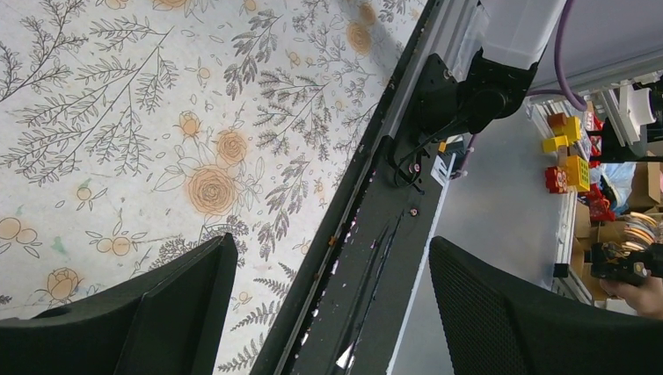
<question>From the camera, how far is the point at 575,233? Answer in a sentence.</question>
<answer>From the viewpoint of this photo, the point at 575,233 is 84.5 cm away.</answer>
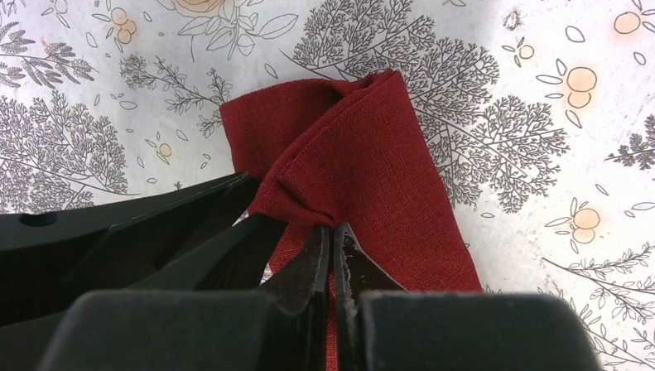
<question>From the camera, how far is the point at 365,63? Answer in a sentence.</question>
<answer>From the viewpoint of this photo, the point at 365,63 is 16.2 cm away.</answer>
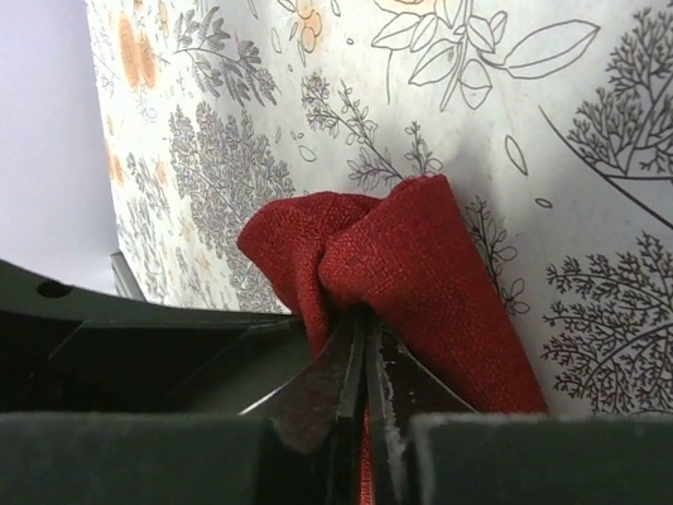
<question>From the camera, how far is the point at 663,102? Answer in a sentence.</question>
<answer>From the viewpoint of this photo, the point at 663,102 is 8.1 cm away.</answer>
